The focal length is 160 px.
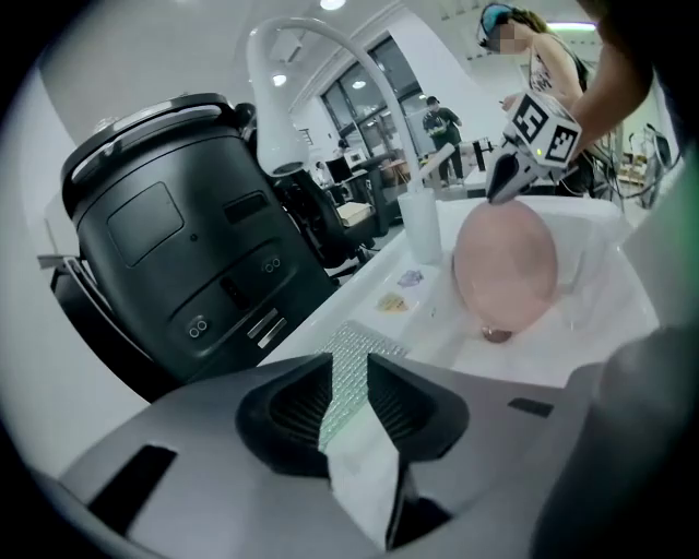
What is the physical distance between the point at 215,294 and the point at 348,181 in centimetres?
328.4

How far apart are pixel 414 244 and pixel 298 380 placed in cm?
24.8

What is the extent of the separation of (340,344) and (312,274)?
36.5 centimetres

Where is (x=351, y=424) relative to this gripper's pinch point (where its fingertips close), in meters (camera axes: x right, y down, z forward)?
(-0.006, 0.080, 0.008)

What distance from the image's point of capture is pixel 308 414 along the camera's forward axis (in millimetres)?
72

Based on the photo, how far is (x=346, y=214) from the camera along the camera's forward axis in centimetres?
79.2

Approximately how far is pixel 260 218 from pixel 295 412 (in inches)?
17.08

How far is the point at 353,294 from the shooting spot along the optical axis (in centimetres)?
23.8

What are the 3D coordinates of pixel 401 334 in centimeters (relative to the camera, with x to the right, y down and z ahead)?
(6.0, 6.7, 17.6)

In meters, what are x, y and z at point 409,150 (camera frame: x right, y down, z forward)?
(0.086, -0.180, 0.194)

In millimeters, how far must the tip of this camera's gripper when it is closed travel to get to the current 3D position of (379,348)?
63

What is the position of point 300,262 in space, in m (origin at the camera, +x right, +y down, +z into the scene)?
(-0.144, -0.039, 0.482)

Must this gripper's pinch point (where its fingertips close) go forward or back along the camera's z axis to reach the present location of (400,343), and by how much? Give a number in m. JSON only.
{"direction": "forward", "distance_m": 0.059}

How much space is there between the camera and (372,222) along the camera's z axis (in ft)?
2.474

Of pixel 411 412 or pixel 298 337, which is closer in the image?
pixel 411 412

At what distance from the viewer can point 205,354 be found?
0.281 meters

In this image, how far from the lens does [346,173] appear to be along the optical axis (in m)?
2.846

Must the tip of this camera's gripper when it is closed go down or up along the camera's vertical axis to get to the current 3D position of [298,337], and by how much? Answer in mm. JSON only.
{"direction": "down", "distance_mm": 27}

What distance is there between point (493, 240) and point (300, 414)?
370 millimetres

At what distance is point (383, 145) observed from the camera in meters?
4.313

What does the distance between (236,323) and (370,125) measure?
6237 millimetres

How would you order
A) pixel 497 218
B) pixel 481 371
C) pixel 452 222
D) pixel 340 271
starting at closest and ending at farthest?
pixel 481 371 < pixel 497 218 < pixel 452 222 < pixel 340 271

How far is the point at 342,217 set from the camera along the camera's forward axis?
786 millimetres

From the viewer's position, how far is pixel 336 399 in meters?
0.136

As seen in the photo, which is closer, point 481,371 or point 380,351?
point 380,351

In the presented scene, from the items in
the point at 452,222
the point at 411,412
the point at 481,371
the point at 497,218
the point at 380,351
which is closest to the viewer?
the point at 411,412

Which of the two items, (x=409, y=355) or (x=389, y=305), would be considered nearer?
(x=409, y=355)
